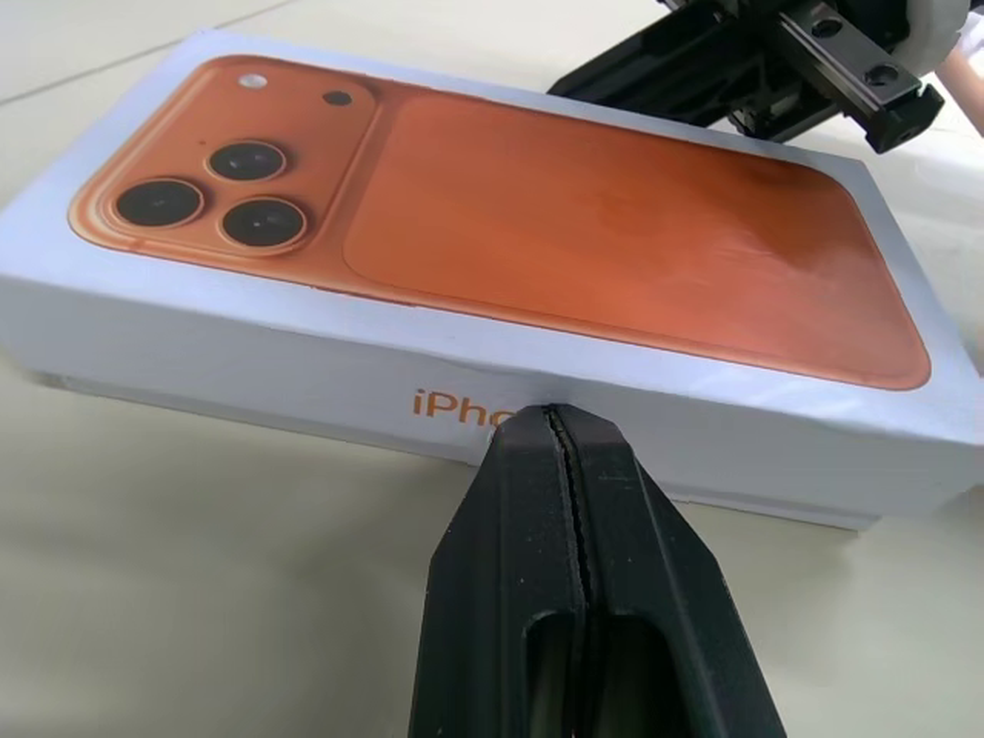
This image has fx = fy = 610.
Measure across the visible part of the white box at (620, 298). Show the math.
Actual span ≈ 17.5 cm
Opposite edges: (28, 188), (971, 363)
Span in pixels = √((971 − 28)² + (363 − 188)²) = 959 px
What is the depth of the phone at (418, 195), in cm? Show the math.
Actual span ≈ 15.8 cm
Opposite edges: (128, 141), (893, 285)
Span in pixels = √((893 − 128)² + (285 − 141)²) = 778 px
Depth = focal length × actual span / span in pixels = 610 × 15.8 / 778 = 12.4 cm
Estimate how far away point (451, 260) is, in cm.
10.6
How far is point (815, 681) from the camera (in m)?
0.103
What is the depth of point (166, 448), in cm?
11.6
